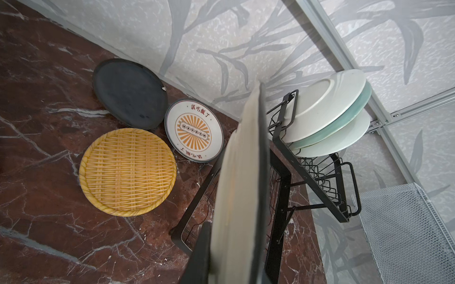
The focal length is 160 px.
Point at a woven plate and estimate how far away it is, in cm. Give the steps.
Location: (128, 172)
Opposite edges: (123, 216), (132, 128)
Span in pixels = √((132 - 123)² + (216 - 128)²) = 88 px
Real span ≈ 17.5 cm
Depth = focal length × real span / span in pixels = 160 × 17.5 / 88 = 31.8 cm
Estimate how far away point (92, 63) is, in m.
0.392
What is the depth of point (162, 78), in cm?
52.3
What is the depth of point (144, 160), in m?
0.370
